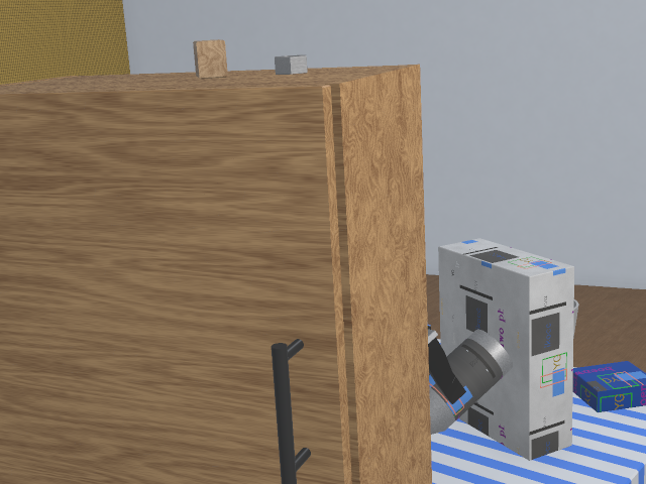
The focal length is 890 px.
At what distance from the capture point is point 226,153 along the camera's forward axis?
1.994 feet

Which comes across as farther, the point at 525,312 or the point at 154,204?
the point at 525,312

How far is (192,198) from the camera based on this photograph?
628mm

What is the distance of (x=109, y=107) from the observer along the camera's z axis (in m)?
0.636

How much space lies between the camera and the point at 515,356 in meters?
0.962

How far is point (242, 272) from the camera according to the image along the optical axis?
627 mm

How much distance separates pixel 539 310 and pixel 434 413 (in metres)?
0.162

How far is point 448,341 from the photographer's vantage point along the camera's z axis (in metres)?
1.071

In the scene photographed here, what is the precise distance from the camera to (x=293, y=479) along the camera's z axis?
61.4 cm

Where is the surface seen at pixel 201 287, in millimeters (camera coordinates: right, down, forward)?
(-88, 33, 644)

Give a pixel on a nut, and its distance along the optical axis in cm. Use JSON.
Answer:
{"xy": [291, 65], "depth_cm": 70.5}

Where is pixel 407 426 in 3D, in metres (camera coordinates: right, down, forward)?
(0.071, 0.155, 0.749)

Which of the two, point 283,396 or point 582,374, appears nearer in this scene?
point 283,396

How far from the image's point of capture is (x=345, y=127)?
23.27 inches

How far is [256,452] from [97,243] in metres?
0.197

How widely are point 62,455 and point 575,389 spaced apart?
66.1 centimetres

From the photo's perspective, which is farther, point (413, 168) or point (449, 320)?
point (449, 320)

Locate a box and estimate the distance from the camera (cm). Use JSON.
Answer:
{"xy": [528, 331], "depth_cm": 93.5}

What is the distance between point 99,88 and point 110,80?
0.101m

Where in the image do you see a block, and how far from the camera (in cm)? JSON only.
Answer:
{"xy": [210, 58], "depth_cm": 71.0}
